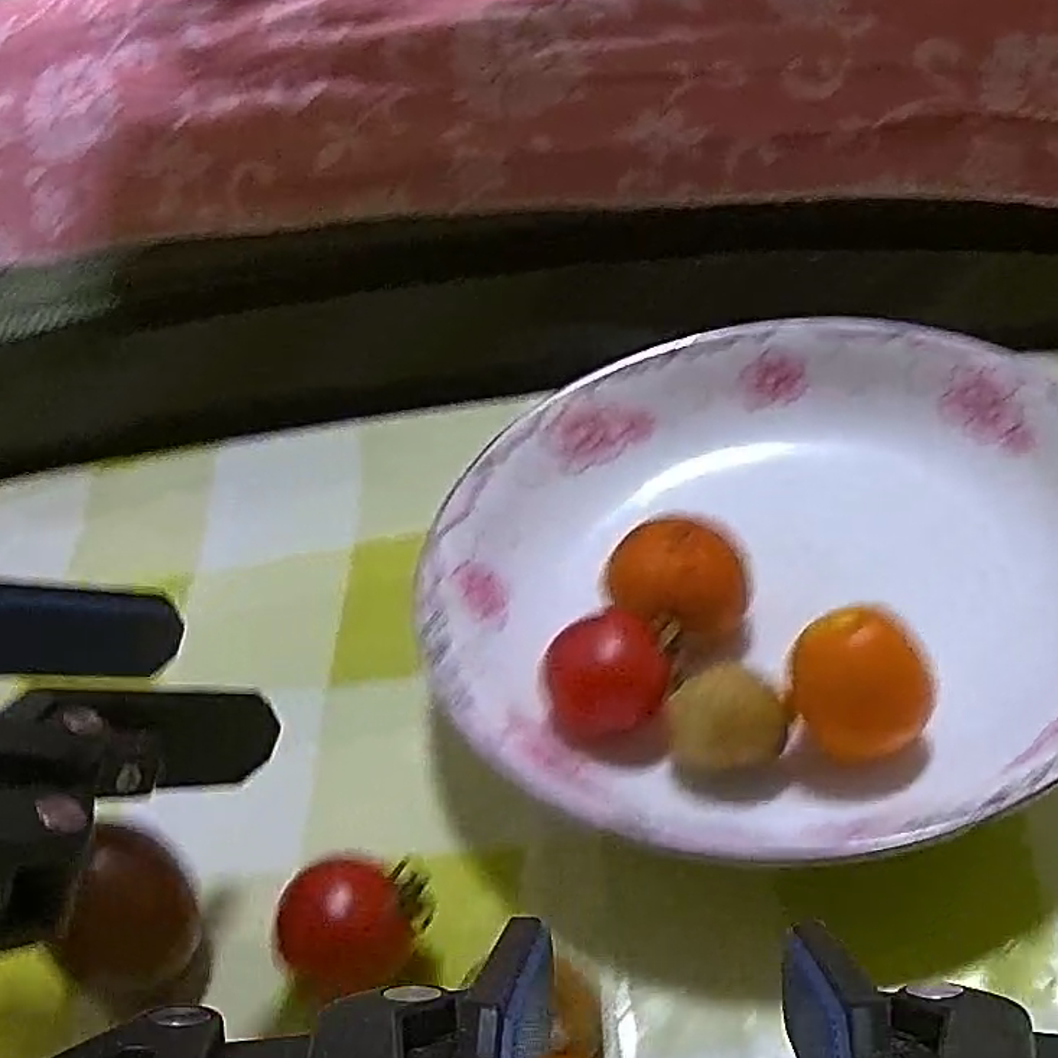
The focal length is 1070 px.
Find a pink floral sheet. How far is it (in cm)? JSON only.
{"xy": [772, 31], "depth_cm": 28.2}
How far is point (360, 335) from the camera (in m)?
0.34
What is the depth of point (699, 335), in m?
0.31
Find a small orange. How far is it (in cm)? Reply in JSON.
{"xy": [676, 572], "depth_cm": 25.0}
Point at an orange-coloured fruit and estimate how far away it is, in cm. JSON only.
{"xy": [860, 694], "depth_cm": 22.2}
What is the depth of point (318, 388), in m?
0.36
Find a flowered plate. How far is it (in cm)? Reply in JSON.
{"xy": [924, 474], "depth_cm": 29.6}
